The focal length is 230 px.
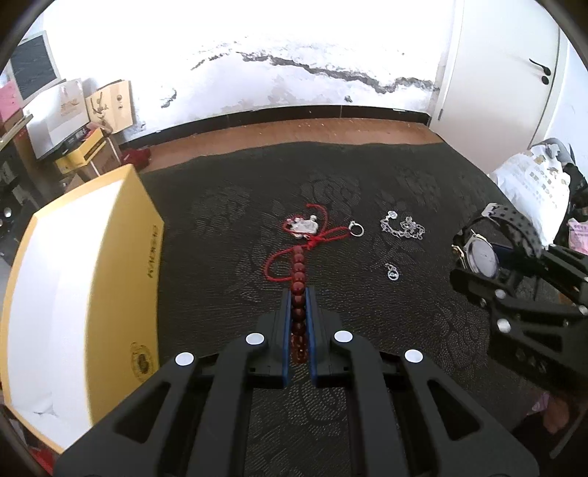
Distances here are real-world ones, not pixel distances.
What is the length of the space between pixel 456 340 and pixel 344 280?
0.156m

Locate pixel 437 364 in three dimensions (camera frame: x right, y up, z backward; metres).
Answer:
(0.150, -0.133, -0.173)

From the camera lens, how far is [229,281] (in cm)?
23.7

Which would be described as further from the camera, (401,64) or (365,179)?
(401,64)

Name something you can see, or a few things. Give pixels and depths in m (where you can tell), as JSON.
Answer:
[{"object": "watch", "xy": [481, 257], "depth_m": 0.118}, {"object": "dark patterned cloth", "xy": [220, 227], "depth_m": 0.282}, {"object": "red cord", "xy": [312, 243]}, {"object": "small charm", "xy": [393, 273], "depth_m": 0.240}, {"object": "white bag", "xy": [529, 183]}, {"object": "dark red bead bracelet", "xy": [298, 266]}]

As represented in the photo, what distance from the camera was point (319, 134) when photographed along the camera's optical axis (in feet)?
4.258

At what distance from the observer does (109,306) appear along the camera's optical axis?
127 mm

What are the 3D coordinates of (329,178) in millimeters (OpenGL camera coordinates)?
(55, 91, -339)

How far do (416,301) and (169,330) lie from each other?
27.2cm

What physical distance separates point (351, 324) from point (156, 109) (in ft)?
5.399

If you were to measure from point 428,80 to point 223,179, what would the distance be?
6.087 feet

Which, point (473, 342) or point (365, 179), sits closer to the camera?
point (473, 342)

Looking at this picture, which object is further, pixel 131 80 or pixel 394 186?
pixel 131 80

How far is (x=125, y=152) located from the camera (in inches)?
45.02

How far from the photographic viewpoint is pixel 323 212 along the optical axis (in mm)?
296

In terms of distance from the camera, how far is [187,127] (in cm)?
129.2

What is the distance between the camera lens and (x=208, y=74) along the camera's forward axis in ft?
3.437

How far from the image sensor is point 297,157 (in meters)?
0.376
